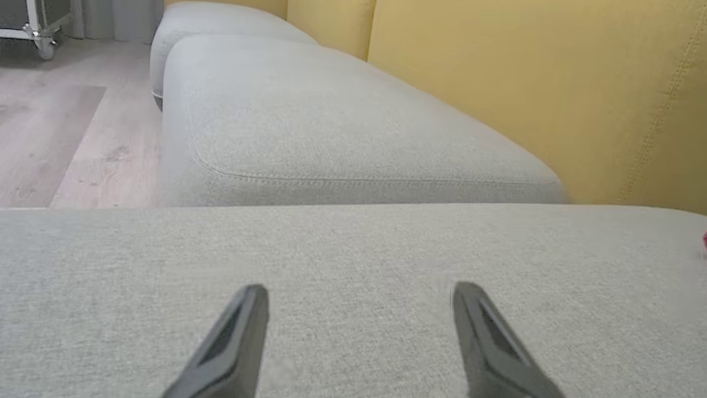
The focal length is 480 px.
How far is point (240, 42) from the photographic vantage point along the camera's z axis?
1206 mm

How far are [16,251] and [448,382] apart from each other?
9.37 inches

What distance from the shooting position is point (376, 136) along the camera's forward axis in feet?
2.14

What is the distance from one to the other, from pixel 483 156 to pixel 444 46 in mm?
560

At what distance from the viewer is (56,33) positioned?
262.4 cm

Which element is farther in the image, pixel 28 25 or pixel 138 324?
pixel 28 25

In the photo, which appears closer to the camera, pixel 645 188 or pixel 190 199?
pixel 190 199

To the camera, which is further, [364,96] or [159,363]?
[364,96]

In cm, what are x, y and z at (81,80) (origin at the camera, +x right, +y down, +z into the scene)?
(-119.1, -51.9, 214.3)

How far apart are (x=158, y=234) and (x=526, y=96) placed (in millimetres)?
747

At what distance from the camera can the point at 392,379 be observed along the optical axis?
195 millimetres

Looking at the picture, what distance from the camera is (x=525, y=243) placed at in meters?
0.35

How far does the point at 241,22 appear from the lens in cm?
181.8

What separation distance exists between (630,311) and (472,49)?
2.826 ft

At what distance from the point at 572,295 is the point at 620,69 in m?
0.54

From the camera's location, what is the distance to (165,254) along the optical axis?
26.7 centimetres

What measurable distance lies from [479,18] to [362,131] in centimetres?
52.9

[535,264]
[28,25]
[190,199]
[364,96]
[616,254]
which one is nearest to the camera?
[535,264]

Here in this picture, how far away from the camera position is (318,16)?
2080 mm

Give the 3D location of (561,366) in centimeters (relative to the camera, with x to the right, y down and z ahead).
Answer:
(10.0, 8.0, 21.7)

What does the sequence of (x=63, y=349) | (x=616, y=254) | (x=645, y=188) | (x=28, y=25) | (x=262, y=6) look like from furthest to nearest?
1. (x=262, y=6)
2. (x=28, y=25)
3. (x=645, y=188)
4. (x=616, y=254)
5. (x=63, y=349)

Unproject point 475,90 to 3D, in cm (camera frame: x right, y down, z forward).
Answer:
(25.6, -22.4, 102.4)

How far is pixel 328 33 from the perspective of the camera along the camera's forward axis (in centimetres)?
194.3
